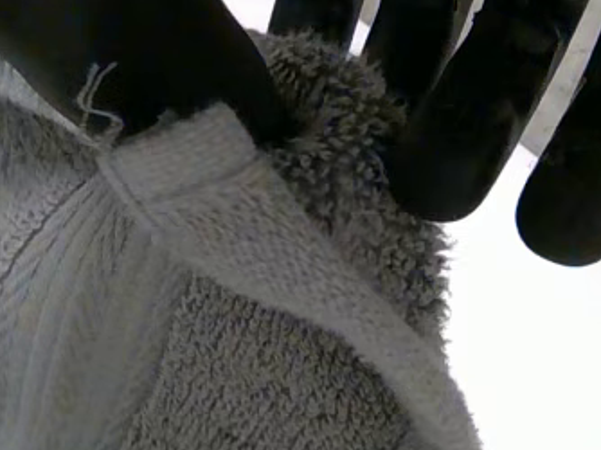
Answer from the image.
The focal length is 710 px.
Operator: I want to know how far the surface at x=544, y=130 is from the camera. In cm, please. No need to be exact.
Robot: 65 cm
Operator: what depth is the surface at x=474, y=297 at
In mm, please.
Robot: 433 mm
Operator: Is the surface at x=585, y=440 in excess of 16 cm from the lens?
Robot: yep
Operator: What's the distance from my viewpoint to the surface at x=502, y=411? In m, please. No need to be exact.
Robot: 0.36 m
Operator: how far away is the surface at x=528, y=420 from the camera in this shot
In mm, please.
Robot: 359 mm
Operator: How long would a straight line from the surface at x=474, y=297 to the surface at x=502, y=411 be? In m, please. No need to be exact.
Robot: 0.09 m
